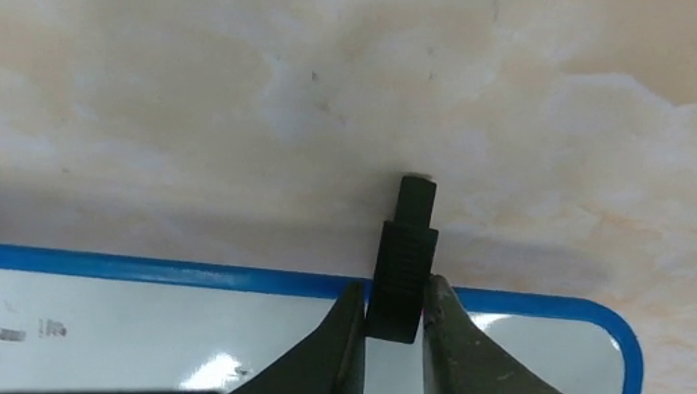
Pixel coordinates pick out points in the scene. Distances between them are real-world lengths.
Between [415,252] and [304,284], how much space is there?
0.118 ft

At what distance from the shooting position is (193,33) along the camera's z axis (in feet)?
0.373

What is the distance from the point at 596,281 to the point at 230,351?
118mm

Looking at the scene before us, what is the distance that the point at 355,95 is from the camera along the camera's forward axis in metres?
0.123

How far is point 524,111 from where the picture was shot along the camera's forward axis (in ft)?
0.400

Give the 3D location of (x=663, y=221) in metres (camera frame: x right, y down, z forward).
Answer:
(0.086, 0.007, 0.152)

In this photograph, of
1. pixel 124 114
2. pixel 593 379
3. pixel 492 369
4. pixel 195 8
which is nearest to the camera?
pixel 492 369

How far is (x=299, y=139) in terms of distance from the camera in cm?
13.8

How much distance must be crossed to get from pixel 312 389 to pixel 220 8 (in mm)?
69

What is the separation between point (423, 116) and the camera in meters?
0.127

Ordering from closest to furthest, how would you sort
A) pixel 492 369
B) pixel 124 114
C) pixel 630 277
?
pixel 492 369
pixel 124 114
pixel 630 277

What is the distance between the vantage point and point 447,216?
16.1 cm

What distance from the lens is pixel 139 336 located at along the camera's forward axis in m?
0.159

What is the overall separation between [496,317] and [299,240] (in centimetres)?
6.4

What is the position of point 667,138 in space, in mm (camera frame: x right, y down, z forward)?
(71, -13, 124)

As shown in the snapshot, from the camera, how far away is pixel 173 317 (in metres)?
0.160

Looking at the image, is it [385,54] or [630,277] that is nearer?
[385,54]

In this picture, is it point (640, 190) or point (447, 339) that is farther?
point (640, 190)

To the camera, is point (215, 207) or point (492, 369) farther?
point (215, 207)

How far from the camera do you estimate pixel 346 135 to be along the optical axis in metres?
0.135

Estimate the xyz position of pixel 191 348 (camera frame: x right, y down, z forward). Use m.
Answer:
(-0.042, 0.041, 0.158)

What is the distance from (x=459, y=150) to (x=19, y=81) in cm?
9.7

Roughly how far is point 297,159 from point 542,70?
0.062m
